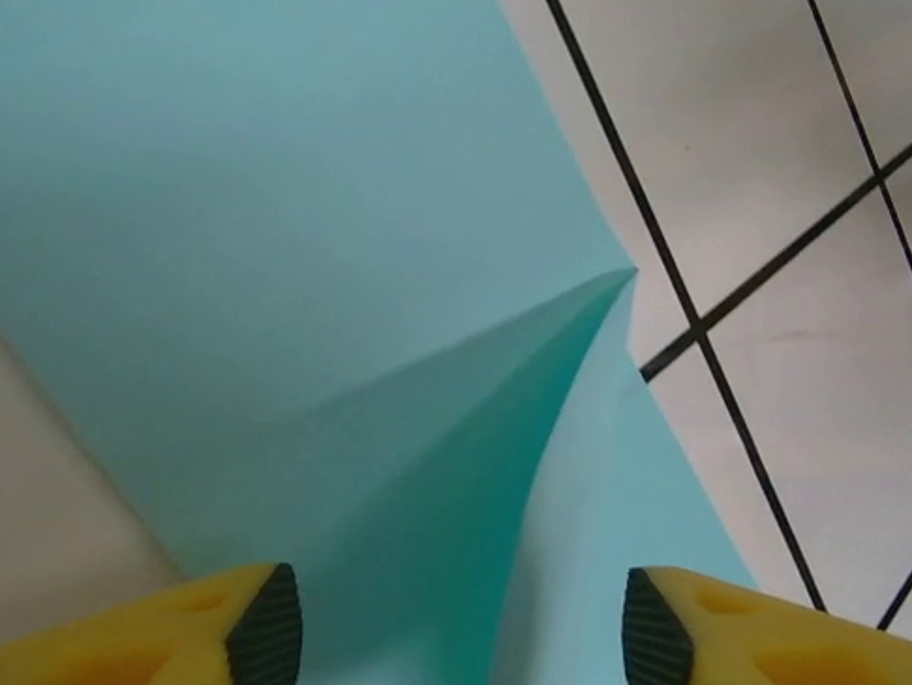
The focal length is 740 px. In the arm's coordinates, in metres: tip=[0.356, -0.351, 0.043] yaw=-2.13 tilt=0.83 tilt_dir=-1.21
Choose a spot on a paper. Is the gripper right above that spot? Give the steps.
Paper: at (222, 136)
Going straight down, the gripper lands at: (352, 568)
Offset right in the image ~ -0.025 m
Offset up in the image ~ 0.068 m
Image right, in the arm's axes = (cos(yaw), sin(yaw)) = (cos(-2.13), sin(-2.13)) = (-0.531, -0.848)
Image up, in the arm's axes = (-sin(yaw), cos(yaw)) = (0.848, -0.531)
Move = offset right * image right + offset up * image up = -0.025 * (-0.531, -0.848) + 0.068 * (0.848, -0.531) = (0.071, -0.015) m
Goal = tip + move = (0.356, -0.351) + (0.071, -0.015) = (0.427, -0.366) m
Length of the move = sqrt(0.071**2 + (-0.015)**2) = 0.073 m
Lined up (within 0.02 m)? 0.073 >= 0.02, so no
